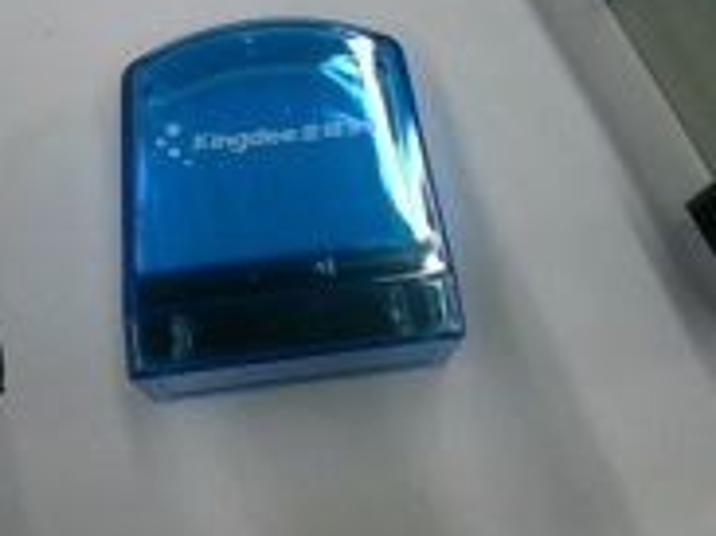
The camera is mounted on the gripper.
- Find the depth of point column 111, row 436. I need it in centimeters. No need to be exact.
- about 14 centimeters
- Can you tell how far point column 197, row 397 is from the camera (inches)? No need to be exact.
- about 6 inches
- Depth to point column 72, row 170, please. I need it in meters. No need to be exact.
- about 0.15 meters
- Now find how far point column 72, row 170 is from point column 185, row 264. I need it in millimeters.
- about 39 millimeters
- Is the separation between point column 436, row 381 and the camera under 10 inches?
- yes
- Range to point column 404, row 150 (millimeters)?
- about 135 millimeters
